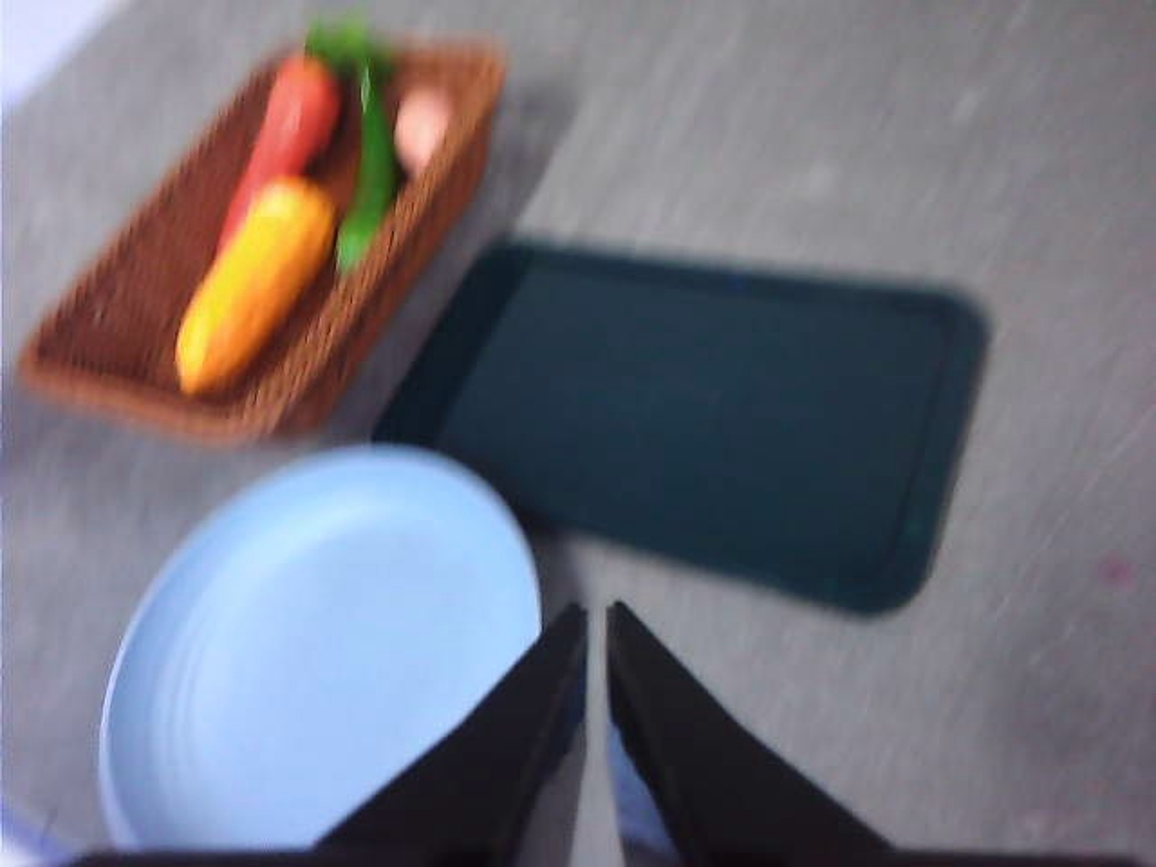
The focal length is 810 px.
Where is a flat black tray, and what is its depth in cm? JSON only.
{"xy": [707, 418], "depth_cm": 37.5}
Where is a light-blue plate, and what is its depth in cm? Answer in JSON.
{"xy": [318, 642], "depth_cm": 37.0}
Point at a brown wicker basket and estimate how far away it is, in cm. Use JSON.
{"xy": [109, 345], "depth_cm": 48.0}
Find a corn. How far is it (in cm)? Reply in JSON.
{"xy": [255, 282], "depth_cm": 45.5}
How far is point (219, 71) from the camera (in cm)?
69.6
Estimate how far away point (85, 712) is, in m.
0.39
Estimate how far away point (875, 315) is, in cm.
38.0
